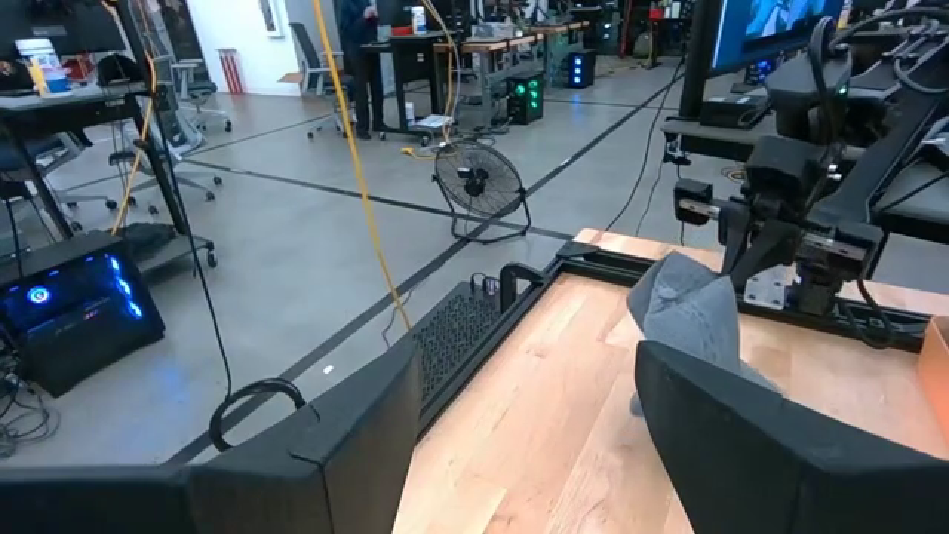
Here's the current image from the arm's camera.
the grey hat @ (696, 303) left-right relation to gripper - right
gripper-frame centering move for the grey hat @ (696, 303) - 18 centimeters right, then 11 centimeters down
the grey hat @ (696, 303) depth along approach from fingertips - 28 centimeters
